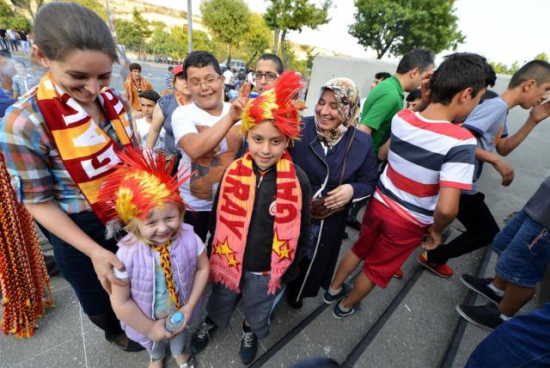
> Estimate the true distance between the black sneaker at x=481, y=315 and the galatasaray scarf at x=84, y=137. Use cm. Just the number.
217
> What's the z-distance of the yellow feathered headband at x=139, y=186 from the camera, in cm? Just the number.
97
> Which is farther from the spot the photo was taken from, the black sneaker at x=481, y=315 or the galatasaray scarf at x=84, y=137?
black sneaker
